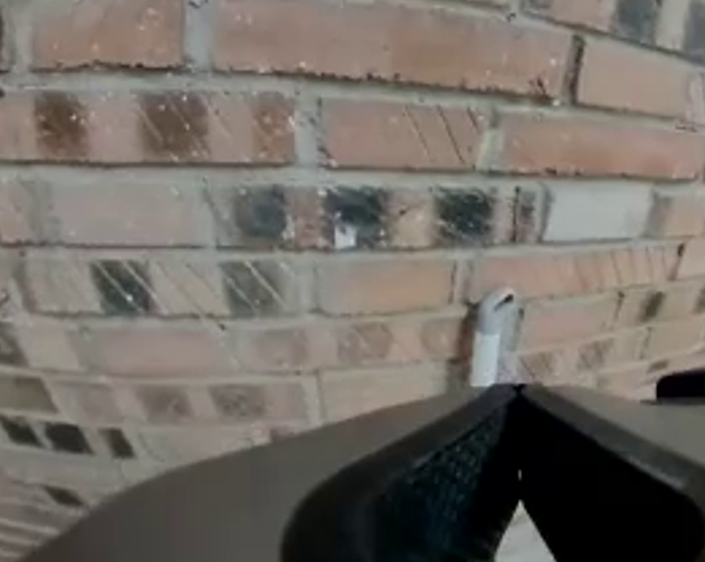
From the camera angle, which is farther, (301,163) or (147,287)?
(147,287)

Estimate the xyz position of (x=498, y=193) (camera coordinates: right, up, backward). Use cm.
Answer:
(10.7, 6.5, -28.9)

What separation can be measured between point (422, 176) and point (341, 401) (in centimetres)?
22.9

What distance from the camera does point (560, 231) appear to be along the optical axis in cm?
30.9

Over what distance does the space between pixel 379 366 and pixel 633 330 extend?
287 mm

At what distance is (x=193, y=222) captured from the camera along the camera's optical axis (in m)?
0.29

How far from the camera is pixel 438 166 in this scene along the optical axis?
0.28 m

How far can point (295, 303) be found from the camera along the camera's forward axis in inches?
13.22

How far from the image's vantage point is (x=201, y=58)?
0.767 ft

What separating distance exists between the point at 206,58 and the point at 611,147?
302mm

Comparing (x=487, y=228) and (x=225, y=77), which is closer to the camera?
(x=225, y=77)

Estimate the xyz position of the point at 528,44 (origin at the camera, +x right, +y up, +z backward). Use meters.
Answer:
(0.109, 0.159, -0.226)

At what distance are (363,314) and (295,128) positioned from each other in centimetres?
15.7

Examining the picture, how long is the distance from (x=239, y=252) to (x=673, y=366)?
21.25 inches

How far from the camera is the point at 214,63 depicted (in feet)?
0.77

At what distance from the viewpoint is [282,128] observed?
10.22 inches

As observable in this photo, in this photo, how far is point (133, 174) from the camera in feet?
0.90

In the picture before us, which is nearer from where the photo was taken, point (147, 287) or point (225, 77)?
point (225, 77)

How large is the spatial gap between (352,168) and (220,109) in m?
0.09

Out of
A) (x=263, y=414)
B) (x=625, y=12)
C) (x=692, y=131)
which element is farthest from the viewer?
(x=263, y=414)

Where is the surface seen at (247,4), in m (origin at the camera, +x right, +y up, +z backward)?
(-0.073, 0.156, -0.217)

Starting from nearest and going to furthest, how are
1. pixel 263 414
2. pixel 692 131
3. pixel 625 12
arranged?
pixel 625 12, pixel 692 131, pixel 263 414

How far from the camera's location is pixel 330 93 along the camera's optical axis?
24.8 centimetres
